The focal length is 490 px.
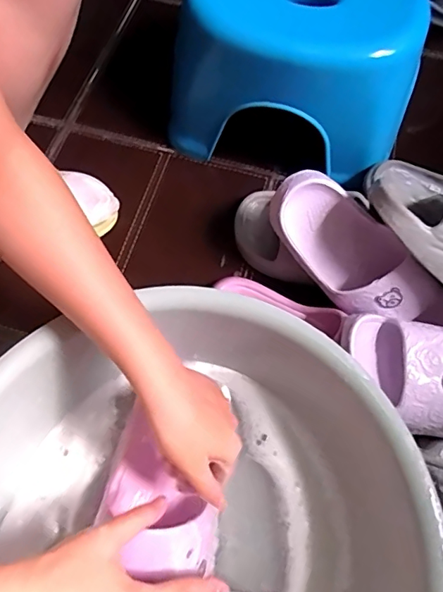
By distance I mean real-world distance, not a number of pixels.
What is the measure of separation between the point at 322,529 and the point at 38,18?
0.47 meters

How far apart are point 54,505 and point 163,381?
203 millimetres

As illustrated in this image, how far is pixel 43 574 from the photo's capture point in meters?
0.34

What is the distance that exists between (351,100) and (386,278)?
21.2 centimetres

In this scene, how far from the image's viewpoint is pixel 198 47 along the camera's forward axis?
0.54 m

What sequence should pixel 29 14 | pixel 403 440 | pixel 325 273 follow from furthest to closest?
pixel 325 273 > pixel 403 440 > pixel 29 14

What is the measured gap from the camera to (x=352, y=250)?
0.56m

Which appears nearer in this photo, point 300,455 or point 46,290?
point 46,290

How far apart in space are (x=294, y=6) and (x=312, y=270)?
0.30 meters

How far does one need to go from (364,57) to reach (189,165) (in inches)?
10.57

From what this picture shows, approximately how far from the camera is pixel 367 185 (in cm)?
60.0

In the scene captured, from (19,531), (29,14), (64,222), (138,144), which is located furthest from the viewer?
(138,144)

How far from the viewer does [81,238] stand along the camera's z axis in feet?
1.18

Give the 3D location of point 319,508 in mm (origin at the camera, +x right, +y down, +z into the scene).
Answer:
(90, 193, 473)

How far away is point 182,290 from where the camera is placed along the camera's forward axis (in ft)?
1.42

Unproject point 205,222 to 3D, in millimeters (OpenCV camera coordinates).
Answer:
(-22, -101, 657)

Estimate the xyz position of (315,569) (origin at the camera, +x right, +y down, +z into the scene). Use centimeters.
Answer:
(8.1, 23.6, 45.5)

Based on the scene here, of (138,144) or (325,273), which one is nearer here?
(325,273)

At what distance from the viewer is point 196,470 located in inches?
14.79

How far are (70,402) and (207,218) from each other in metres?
0.29

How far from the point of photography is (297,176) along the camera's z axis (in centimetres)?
51.0

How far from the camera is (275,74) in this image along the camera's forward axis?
0.50 meters

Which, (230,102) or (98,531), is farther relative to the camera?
(230,102)
